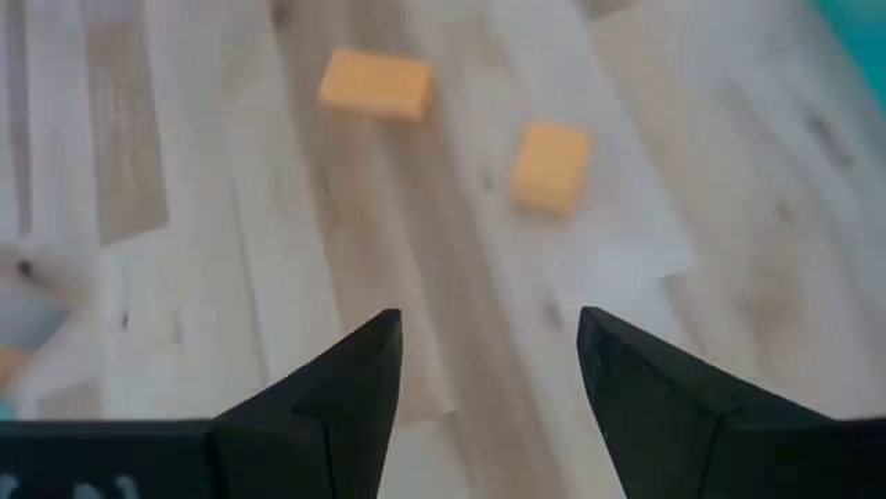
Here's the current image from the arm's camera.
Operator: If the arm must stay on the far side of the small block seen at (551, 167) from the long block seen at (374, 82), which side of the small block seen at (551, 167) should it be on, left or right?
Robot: right
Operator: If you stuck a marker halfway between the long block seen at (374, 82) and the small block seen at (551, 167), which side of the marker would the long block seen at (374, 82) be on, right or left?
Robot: left
